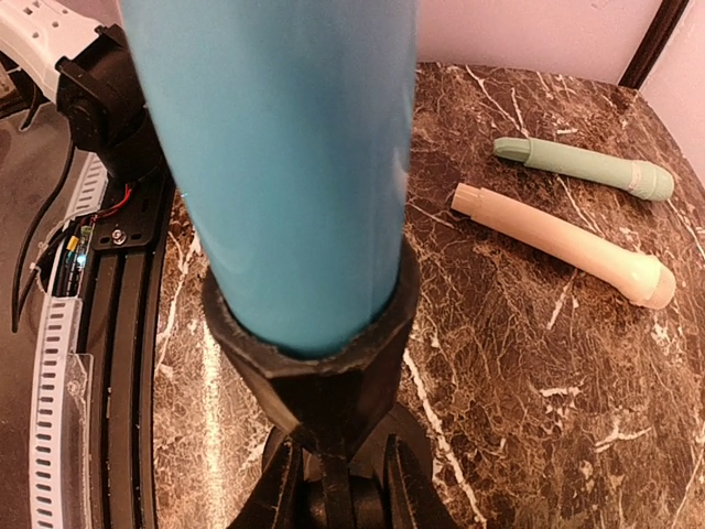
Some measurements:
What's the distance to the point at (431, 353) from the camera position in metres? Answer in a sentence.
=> The distance between the camera and the point at (431, 353) comes out to 0.273 m.
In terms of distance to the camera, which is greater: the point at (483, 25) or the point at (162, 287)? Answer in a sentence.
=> Of the point at (483, 25) and the point at (162, 287), the more remote from the camera is the point at (483, 25).
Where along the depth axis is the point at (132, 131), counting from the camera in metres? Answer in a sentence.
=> Judging by eye, the point at (132, 131) is 0.286 m from the camera.
